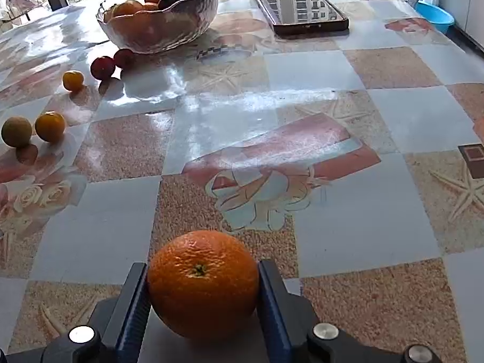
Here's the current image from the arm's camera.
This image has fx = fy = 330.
> The orange seen at (203,285) stays where it is. Does the phone need to be moved left or right to reach it?
Left
> If the robot picked up the phone and set it down at the orange seen at (203,285), would the object move farther from the camera or closer to the camera?
Closer
> If the fingers spread to 1.6cm, is the orange seen at (203,285) narrow enough for them?
No
> With the orange seen at (203,285) as the fixed target, is the phone moved down or up in the image?
Down
